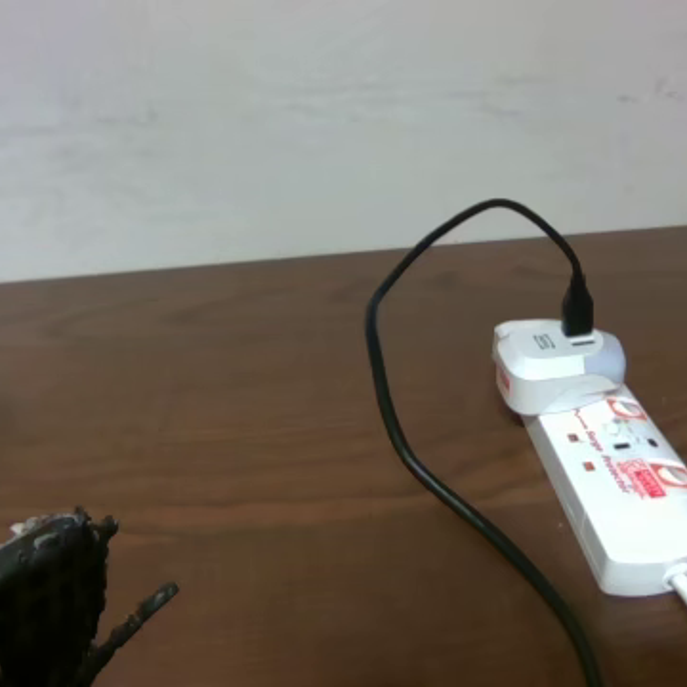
(1) Robot, is the white socket at (613, 476) under 40 cm from your finger tips? Return a boolean.
Solution: True
(2) Quick one: depth of the black lead at (376, 363)?
Solution: 44.9 cm.
(3) How far from the camera would you say the white plug at (552, 363) is?
Solution: 34.2 cm.
